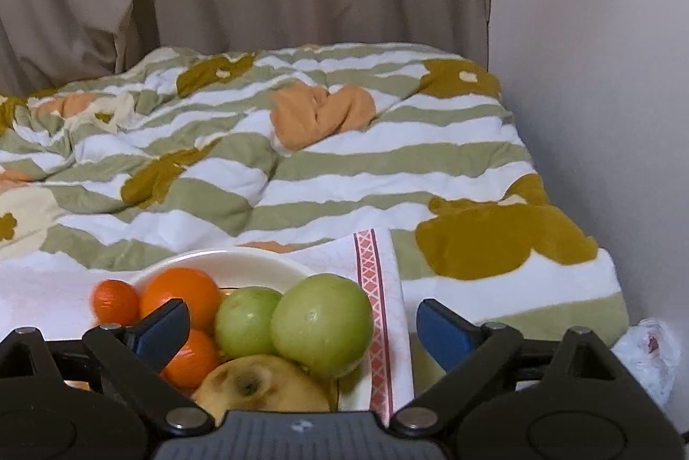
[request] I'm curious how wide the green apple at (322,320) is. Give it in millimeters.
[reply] Looks like 53mm.
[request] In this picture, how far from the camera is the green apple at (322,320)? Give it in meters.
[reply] It's 0.191m away.
